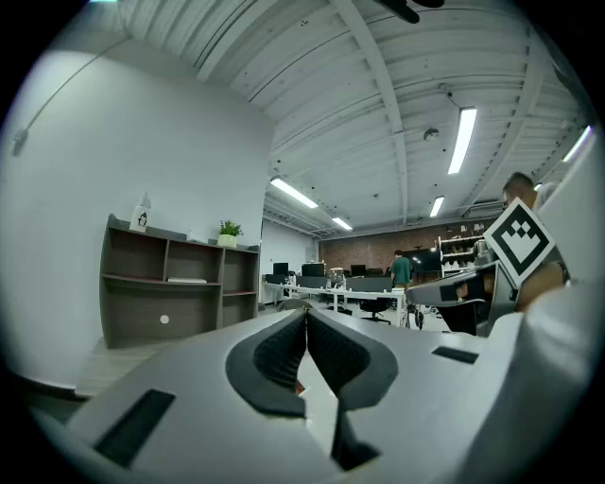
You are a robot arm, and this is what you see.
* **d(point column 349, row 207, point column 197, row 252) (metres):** 3.72
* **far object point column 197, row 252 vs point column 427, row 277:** point column 427, row 277
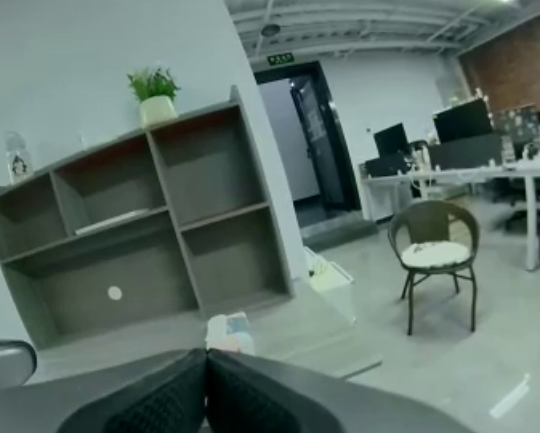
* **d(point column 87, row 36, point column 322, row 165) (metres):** 3.67
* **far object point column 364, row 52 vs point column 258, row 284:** point column 364, row 52
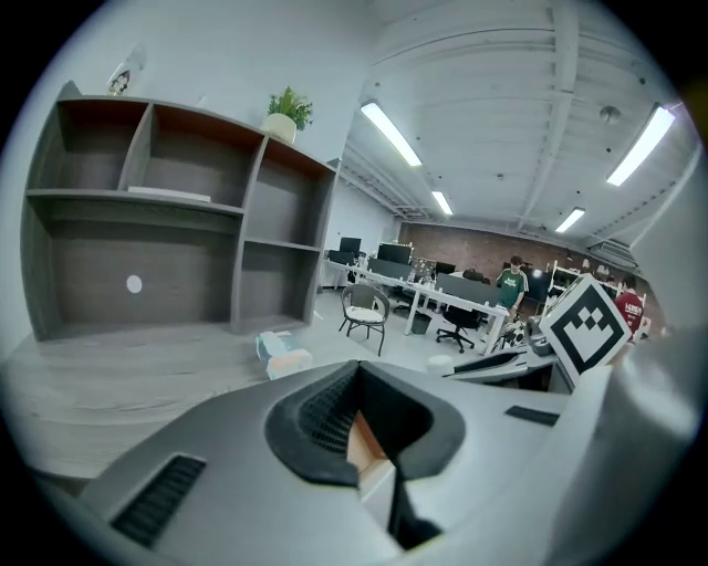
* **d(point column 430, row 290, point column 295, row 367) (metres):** 2.20
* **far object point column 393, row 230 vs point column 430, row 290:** point column 393, row 230
